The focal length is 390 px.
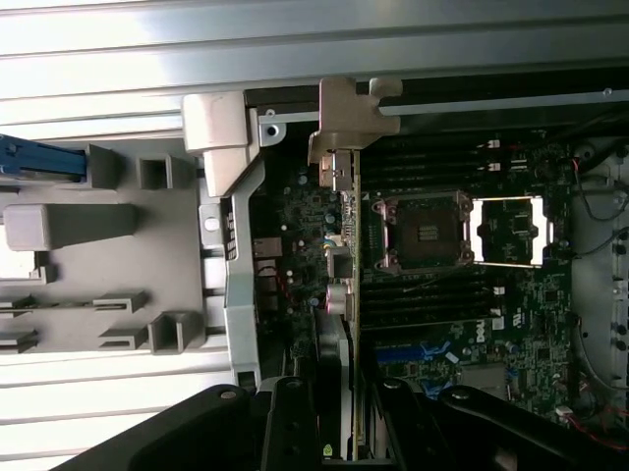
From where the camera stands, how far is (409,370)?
38.2cm

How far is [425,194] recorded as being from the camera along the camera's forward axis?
36.3cm

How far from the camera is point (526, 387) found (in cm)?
38.8

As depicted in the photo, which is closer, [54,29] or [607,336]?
[54,29]

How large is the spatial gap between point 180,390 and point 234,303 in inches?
9.22

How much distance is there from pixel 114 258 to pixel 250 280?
218 mm

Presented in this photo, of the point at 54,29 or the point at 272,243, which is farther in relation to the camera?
the point at 54,29

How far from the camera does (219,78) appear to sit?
1.204 feet

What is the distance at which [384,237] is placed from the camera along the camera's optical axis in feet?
1.192

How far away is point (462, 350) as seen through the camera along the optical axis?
1.252ft

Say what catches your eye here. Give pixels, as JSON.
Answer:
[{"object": "gpu", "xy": [357, 293]}, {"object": "metal bracket", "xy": [351, 113]}]

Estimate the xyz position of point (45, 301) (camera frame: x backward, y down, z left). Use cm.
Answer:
(-38.0, 6.1, 26.6)

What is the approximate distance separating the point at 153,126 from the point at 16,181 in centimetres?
13.3

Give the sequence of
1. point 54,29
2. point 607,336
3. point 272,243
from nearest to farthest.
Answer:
point 272,243 < point 54,29 < point 607,336

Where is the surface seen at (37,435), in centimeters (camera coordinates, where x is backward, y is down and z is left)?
(-40.3, 20.6, 29.0)

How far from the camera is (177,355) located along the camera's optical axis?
1.297 ft

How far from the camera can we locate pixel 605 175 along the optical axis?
1.263 ft

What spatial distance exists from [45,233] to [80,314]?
17.9cm
